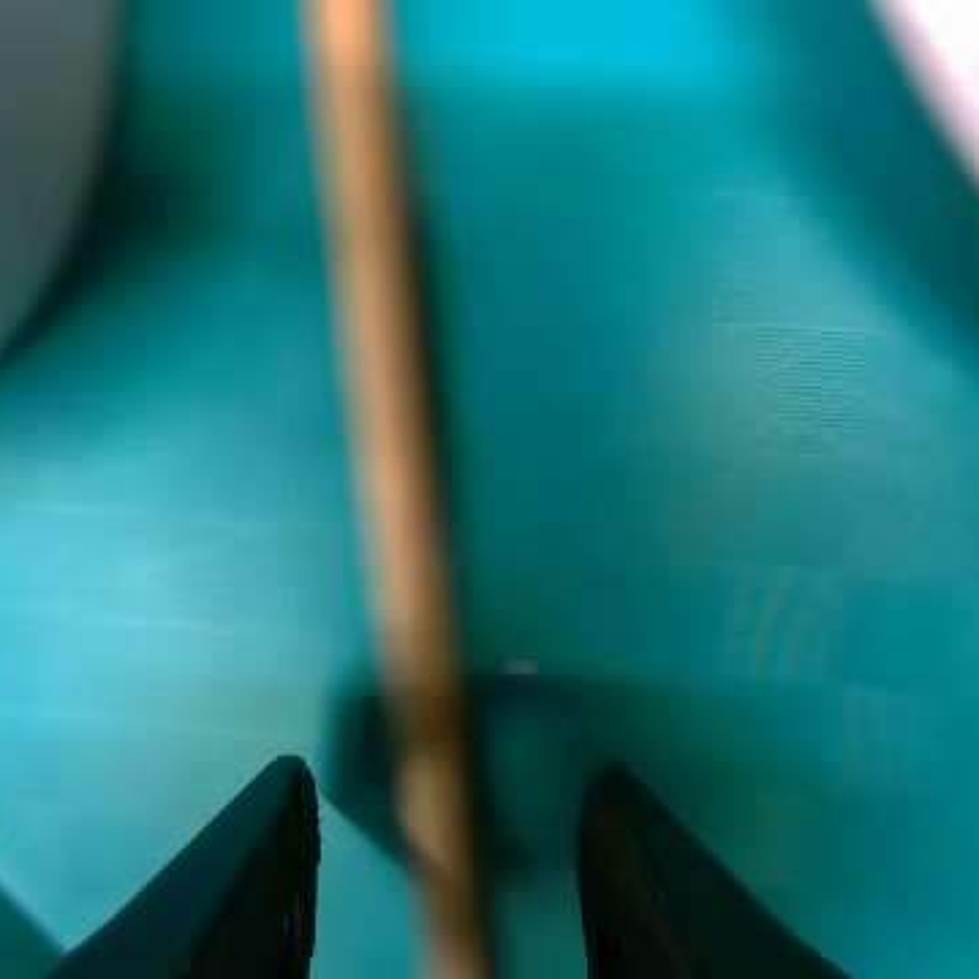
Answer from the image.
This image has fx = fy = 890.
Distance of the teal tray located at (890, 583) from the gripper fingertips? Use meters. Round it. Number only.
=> 0.05
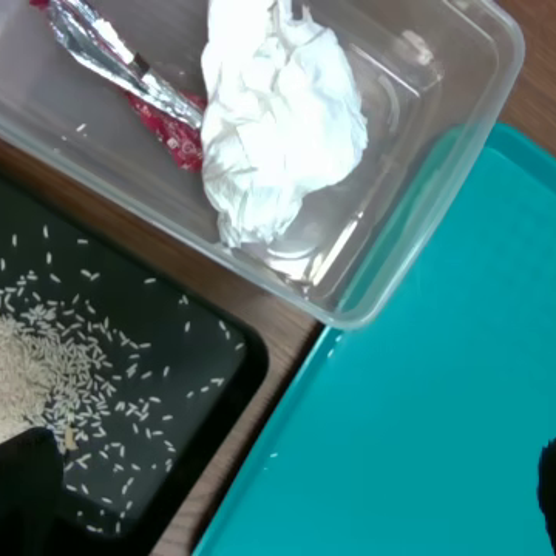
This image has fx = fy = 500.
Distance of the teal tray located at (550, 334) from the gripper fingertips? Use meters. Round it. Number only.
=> 0.35
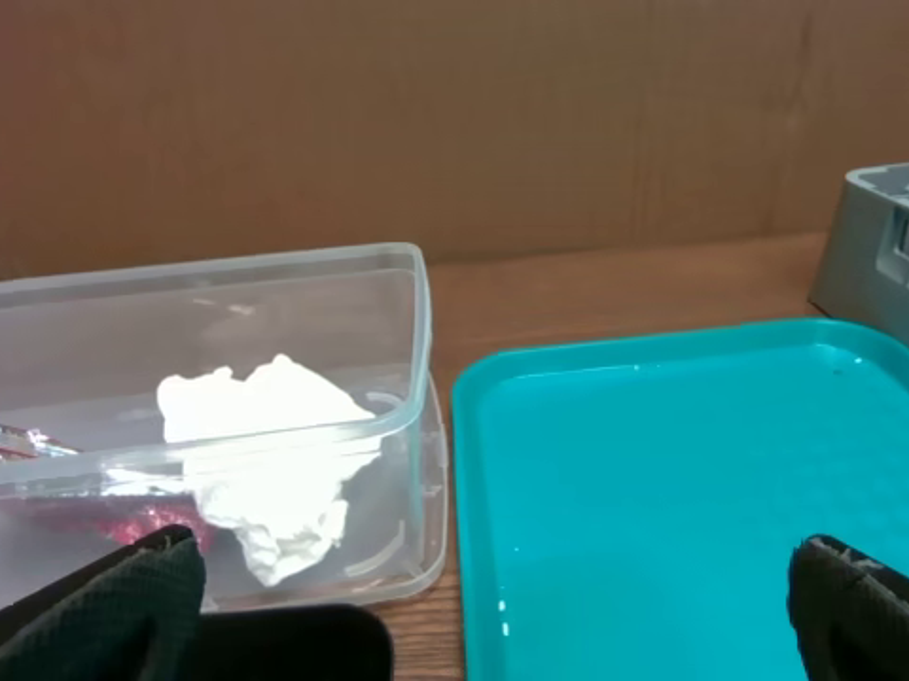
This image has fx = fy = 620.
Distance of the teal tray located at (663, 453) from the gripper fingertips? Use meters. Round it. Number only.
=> 0.28
